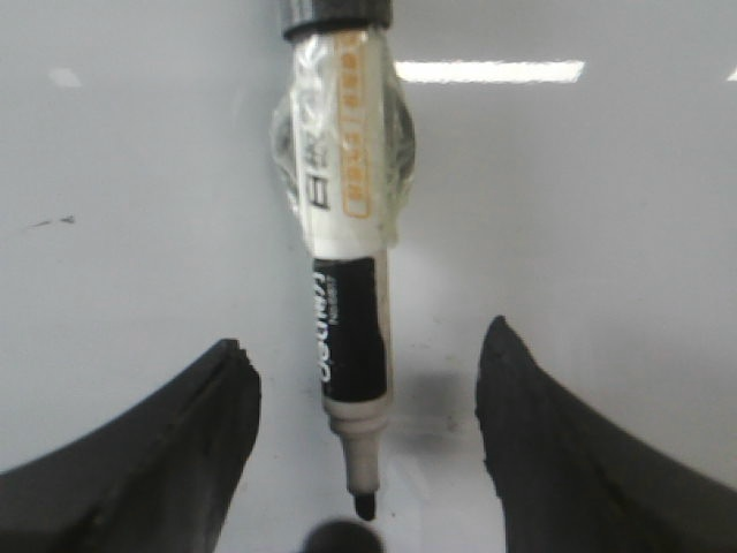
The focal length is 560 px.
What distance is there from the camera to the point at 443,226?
0.430ft

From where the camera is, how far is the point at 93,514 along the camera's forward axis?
0.204 feet

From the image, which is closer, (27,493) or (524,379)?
(27,493)

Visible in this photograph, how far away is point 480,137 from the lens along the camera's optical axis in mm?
126

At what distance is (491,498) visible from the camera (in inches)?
5.95

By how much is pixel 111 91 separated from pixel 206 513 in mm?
85

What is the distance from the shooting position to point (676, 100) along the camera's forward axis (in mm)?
126

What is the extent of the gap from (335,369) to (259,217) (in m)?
0.040

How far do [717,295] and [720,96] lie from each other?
0.156 feet

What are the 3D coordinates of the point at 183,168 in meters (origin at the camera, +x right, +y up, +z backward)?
(-0.041, 0.018, -0.124)

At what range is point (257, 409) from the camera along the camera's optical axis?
4.74 inches

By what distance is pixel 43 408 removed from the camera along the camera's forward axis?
137 mm

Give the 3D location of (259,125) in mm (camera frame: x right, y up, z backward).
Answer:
(-24, 27, -122)

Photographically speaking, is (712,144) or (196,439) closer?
(196,439)

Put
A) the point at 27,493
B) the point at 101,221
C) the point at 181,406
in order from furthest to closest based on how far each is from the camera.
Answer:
the point at 101,221, the point at 181,406, the point at 27,493

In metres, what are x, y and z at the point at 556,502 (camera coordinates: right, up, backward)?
(0.027, -0.037, -0.083)

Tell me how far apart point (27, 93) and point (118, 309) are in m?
0.050

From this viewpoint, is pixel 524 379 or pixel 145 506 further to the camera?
pixel 524 379

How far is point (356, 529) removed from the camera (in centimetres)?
15.2

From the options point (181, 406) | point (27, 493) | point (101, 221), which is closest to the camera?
point (27, 493)

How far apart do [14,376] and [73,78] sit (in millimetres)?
71

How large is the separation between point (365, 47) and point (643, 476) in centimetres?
7.7

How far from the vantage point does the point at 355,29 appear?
0.096 m
